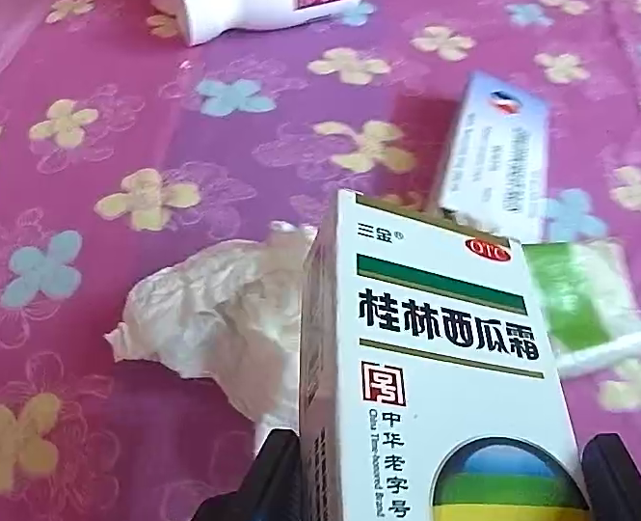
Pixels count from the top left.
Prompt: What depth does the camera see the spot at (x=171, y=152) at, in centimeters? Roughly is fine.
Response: Depth: 27 centimeters.

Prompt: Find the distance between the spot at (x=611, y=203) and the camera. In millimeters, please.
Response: Around 280 millimeters.

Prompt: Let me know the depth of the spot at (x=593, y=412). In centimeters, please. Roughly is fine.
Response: I'd say 20 centimeters.

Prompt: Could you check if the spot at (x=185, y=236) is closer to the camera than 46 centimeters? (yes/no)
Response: Yes

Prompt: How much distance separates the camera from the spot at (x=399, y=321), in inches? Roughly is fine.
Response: I'd say 4 inches.

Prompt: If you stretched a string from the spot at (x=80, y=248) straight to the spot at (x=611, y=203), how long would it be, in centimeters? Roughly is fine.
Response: roughly 26 centimeters

